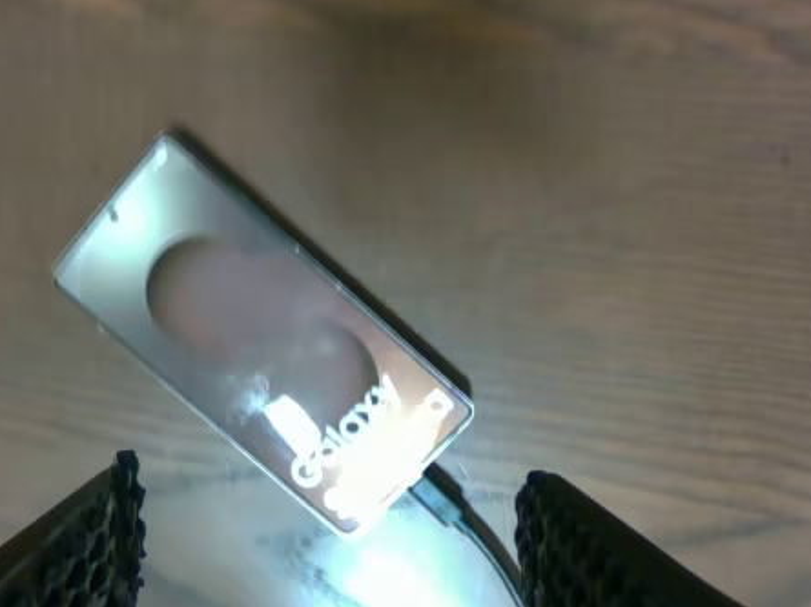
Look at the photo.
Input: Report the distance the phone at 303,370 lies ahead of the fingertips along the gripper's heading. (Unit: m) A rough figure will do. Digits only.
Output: 0.13
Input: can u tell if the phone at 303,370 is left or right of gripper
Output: left
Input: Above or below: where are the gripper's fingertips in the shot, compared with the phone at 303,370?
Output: below
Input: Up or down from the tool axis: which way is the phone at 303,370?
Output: down
